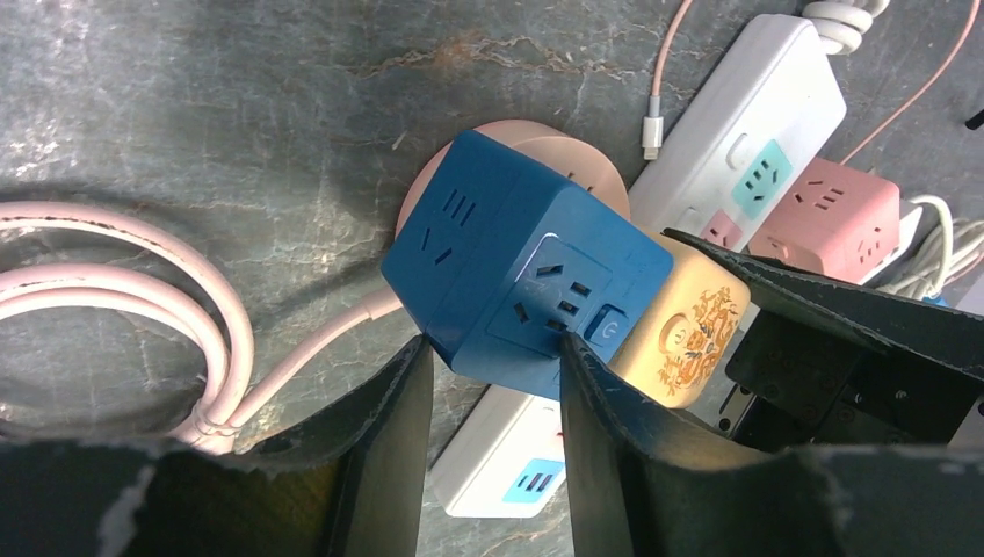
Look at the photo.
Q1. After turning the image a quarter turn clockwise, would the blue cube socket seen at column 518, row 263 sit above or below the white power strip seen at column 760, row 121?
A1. Above

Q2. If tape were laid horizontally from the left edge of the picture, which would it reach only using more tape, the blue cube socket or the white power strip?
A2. The white power strip

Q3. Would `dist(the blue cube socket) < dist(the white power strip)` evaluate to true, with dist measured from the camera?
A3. Yes

